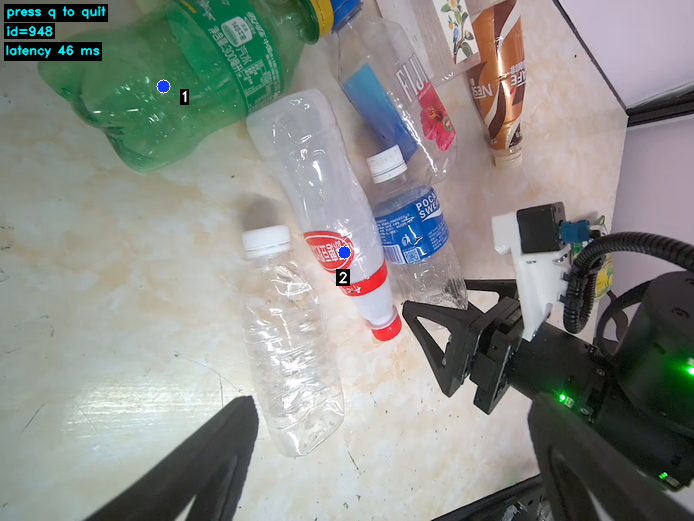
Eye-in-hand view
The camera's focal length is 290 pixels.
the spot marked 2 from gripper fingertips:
5.3 in
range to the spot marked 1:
5.8 in
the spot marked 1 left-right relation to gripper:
left
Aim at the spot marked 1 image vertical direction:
up
